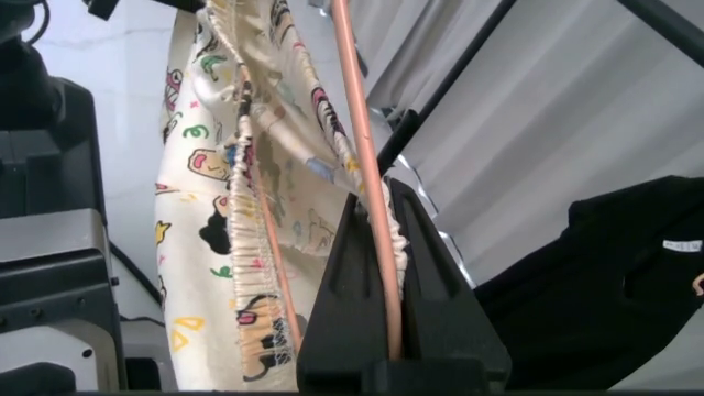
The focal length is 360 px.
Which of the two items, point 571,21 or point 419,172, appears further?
point 419,172

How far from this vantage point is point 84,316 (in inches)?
13.69

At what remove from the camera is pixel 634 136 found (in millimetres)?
1017

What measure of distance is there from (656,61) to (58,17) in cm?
211.3

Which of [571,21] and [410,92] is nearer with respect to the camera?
[571,21]

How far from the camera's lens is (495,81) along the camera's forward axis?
4.650 ft

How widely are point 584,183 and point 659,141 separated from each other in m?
0.227

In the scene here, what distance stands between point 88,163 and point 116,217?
31.56 inches

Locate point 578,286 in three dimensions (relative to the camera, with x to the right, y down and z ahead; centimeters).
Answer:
(30.2, 11.6, 46.1)

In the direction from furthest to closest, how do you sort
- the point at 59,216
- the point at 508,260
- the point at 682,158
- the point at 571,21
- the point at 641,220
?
the point at 508,260 > the point at 571,21 > the point at 682,158 > the point at 641,220 > the point at 59,216

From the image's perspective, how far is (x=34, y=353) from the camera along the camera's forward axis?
0.307 m

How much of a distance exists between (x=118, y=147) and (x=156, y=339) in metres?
0.788

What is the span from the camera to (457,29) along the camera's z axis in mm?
1567

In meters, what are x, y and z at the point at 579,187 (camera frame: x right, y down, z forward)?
(0.760, -0.035, 1.158)

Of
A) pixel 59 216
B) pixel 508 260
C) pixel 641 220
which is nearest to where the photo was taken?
pixel 59 216

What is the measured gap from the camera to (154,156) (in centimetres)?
127.9

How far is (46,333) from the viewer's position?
31.8cm

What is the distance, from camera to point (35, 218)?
14.12 inches

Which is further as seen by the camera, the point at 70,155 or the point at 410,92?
the point at 410,92

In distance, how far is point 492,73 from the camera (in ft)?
4.678

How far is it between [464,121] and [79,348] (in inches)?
60.68

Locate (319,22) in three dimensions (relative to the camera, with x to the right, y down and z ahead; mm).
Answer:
(-205, -1243, 2501)

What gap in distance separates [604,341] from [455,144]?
4.367 ft
